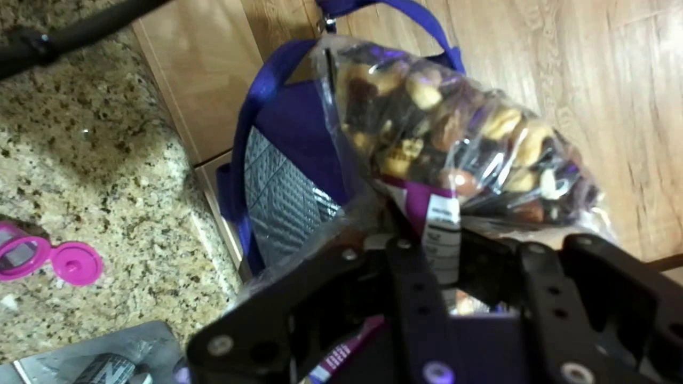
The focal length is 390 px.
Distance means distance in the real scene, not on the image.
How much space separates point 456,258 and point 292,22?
1.223 meters

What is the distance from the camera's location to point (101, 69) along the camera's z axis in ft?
1.274

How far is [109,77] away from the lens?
15.32 inches

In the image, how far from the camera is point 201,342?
0.284ft

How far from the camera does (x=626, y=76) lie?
1.174 meters

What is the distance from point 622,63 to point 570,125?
0.221 metres

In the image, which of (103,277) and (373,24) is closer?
(103,277)

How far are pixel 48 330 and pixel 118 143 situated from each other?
0.259m

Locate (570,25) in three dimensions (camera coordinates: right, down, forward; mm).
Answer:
(658, -486, 1140)

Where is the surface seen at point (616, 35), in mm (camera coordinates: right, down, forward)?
(793, -459, 1142)

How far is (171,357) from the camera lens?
469mm

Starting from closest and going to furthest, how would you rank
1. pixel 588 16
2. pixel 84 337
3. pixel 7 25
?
pixel 7 25 → pixel 84 337 → pixel 588 16

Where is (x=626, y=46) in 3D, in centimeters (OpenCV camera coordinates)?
(82.8, -42.9, 115.0)

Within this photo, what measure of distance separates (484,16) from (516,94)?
0.820ft

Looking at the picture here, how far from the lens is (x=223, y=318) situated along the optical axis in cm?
9.5

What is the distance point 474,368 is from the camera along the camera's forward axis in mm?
80

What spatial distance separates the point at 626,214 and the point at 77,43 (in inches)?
60.10

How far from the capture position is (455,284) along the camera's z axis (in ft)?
0.436

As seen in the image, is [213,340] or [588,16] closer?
[213,340]

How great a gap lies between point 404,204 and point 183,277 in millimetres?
383

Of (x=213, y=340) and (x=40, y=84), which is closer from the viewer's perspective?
(x=213, y=340)

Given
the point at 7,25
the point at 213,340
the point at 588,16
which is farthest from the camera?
the point at 588,16

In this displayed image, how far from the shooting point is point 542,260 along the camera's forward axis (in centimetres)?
10.6
